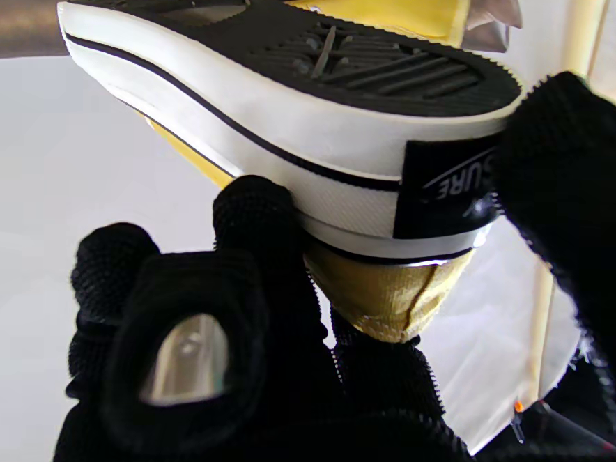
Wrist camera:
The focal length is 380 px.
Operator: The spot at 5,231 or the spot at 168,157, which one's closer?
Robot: The spot at 5,231
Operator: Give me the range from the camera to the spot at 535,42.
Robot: 0.696 m
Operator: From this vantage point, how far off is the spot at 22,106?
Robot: 0.298 m
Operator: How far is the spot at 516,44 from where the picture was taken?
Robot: 0.672 m
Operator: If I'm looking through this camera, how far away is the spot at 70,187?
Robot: 0.335 m
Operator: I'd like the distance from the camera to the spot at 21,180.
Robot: 0.309 m
